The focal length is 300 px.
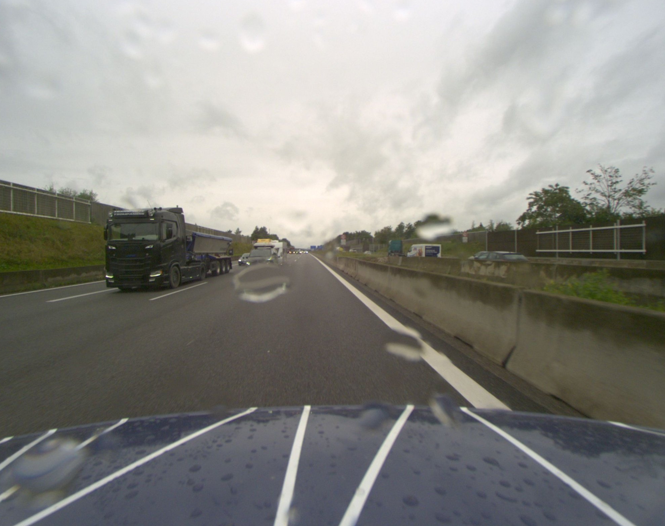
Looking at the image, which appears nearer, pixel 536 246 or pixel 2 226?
pixel 2 226

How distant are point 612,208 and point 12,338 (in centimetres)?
5876

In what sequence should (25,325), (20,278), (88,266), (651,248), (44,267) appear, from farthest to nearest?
(651,248), (88,266), (44,267), (20,278), (25,325)

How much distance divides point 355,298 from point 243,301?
3.78 m

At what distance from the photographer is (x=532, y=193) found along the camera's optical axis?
4999cm

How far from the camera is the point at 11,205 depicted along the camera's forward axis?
21109mm

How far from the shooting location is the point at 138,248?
12.0 m

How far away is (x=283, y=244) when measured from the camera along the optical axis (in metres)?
27.6

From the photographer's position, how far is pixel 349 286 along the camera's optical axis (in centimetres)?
1349

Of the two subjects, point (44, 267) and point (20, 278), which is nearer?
point (20, 278)

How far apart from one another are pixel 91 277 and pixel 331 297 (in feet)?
56.6

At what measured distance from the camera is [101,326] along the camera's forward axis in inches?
273

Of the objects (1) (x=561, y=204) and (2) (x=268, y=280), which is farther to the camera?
(1) (x=561, y=204)

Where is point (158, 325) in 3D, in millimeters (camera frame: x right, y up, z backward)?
(-4224, -1492, -7049)

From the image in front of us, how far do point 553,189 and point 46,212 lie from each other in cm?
6476

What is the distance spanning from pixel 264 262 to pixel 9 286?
12.9 m

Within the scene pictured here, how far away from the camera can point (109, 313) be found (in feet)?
27.9

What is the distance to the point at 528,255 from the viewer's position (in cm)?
3706

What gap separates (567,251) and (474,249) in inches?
1005

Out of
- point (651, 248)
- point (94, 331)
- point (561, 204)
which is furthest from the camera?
point (561, 204)

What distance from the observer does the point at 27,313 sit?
28.6 feet

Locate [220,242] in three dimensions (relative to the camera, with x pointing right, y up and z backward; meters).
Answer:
(-8.12, 1.46, -21.09)

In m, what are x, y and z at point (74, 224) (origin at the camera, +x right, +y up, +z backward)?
(-23.78, 3.53, -25.95)
